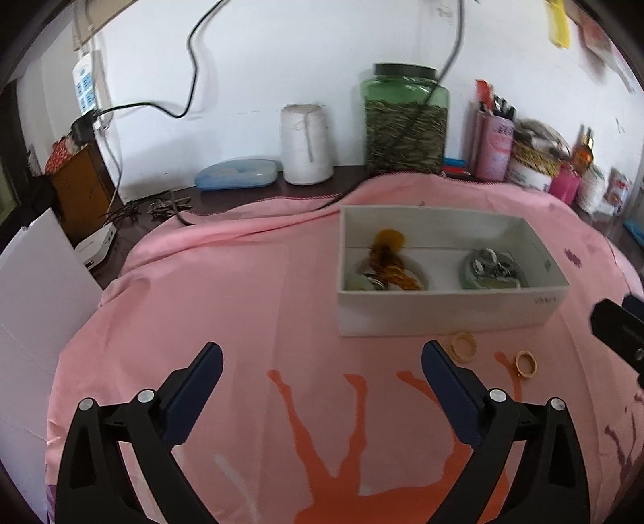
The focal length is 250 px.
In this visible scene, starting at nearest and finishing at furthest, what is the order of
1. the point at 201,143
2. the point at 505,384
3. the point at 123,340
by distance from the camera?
the point at 505,384 → the point at 123,340 → the point at 201,143

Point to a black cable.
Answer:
(348, 193)

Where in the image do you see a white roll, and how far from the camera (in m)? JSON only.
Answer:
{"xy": [306, 145], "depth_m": 0.300}

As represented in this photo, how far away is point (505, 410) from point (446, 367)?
3.2 cm

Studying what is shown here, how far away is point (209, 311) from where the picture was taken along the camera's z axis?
19.2cm

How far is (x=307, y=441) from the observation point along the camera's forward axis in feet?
0.392

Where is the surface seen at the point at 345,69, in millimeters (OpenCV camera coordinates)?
(34, -300, 271)

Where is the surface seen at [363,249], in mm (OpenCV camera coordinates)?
(37, -22, 223)

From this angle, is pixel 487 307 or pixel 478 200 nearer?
pixel 487 307

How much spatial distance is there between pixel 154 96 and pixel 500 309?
55.0cm

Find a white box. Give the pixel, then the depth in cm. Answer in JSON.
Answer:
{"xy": [447, 312], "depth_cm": 14.1}

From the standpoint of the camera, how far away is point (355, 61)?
0.853 feet

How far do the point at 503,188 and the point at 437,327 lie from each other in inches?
11.19

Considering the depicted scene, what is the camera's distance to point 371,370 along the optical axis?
0.149 meters

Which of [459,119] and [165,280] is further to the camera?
[459,119]

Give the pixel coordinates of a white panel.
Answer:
[36, 290]

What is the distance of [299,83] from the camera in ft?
0.948

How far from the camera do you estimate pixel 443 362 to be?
8.7 cm

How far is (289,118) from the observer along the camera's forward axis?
0.908ft

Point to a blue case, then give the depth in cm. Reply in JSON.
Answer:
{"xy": [238, 179], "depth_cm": 35.2}

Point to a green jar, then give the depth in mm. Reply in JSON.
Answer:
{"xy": [407, 121], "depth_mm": 255}

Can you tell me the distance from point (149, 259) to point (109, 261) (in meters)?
0.132

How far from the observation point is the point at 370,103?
26.5cm
